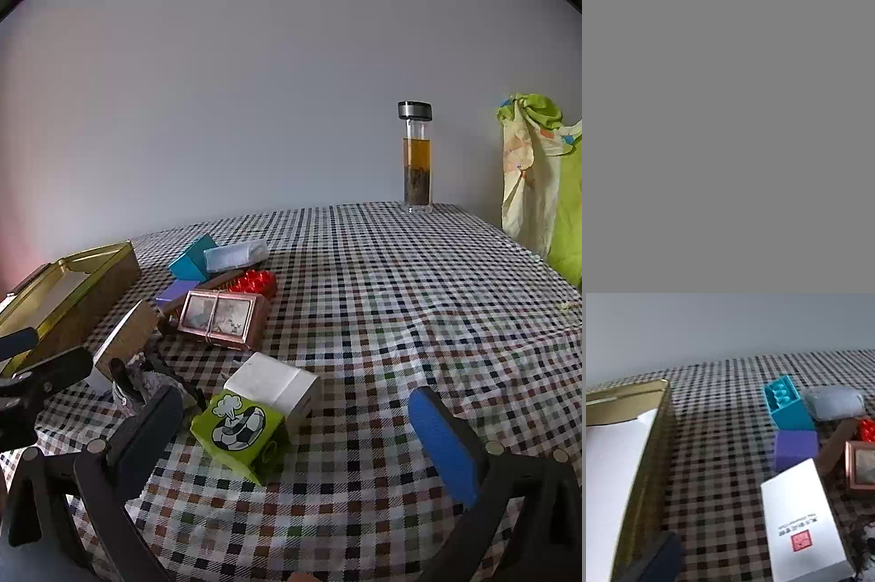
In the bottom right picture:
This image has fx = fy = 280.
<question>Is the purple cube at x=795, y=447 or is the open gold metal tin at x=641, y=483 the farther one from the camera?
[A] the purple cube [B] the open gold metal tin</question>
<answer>[A]</answer>
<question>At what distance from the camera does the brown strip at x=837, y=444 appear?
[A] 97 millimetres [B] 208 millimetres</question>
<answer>[B]</answer>
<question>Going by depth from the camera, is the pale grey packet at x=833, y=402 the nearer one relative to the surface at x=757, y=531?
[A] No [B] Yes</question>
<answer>[A]</answer>
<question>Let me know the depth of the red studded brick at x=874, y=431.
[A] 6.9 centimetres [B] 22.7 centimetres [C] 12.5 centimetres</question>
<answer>[B]</answer>
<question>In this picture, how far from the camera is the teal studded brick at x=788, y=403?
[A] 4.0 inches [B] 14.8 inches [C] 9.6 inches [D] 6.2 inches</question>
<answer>[C]</answer>
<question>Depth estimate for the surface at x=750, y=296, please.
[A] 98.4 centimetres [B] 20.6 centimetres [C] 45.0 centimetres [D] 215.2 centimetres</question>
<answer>[C]</answer>
